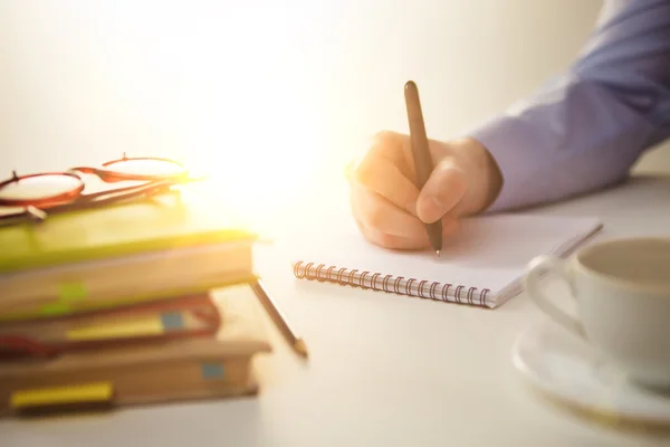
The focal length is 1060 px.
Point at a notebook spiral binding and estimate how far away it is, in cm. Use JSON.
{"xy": [390, 283], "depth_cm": 65.5}
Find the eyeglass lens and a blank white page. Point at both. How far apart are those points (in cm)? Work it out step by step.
Eyeglass lens: pixel (146, 168), depth ≈ 63.8 cm
Blank white page: pixel (461, 251), depth ≈ 69.7 cm
Gap across the image ≈ 20.3 cm
Depth gap = 69.7 - 63.8 = 5.9 cm
Total distance = √(gap across the image² + depth gap²) = √(20.3² + 5.9²) = 21.1 cm
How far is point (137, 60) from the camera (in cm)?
92.3
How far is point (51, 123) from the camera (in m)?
0.932
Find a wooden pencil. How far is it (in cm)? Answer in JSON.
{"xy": [279, 319], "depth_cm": 60.7}
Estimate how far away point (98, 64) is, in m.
0.923
